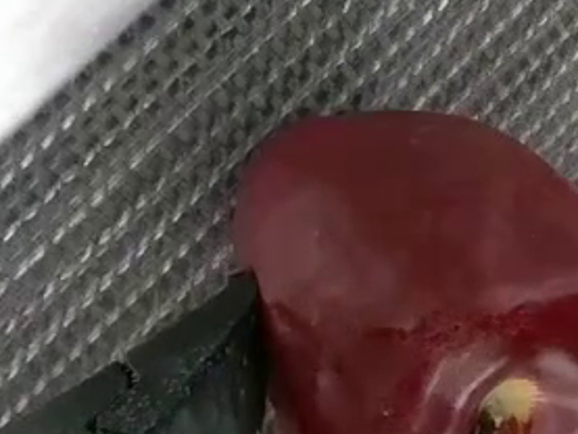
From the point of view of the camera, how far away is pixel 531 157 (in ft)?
0.337

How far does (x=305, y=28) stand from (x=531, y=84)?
0.062 metres

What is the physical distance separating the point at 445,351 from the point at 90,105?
91 millimetres

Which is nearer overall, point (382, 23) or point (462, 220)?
point (462, 220)

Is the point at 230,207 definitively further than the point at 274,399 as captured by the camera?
Yes

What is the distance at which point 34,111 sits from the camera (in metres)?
0.138

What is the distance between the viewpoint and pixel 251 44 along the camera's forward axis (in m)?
0.142

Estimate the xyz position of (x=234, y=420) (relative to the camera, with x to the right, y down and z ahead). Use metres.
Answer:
(-0.006, 0.025, 0.085)

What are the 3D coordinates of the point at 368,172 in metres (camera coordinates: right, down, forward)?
(0.012, -0.007, 0.101)

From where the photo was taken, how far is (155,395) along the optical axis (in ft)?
0.227

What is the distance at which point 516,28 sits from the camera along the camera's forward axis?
6.22 inches

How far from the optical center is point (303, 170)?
10.9 cm

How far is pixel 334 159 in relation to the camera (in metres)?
0.106

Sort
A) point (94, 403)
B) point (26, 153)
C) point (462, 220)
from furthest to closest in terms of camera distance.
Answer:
point (26, 153), point (462, 220), point (94, 403)

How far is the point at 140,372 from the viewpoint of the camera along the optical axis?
0.245 ft

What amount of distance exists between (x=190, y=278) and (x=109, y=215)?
0.079 feet

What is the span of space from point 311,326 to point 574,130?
0.394 feet

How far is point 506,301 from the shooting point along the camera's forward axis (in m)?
0.081

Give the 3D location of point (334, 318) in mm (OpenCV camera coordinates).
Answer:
(6, 13, 87)

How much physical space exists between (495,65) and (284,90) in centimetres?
5.4

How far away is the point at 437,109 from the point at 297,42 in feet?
0.128

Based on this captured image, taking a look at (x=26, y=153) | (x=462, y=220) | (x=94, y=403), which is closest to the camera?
(x=94, y=403)

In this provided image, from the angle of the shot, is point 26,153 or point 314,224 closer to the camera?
point 314,224
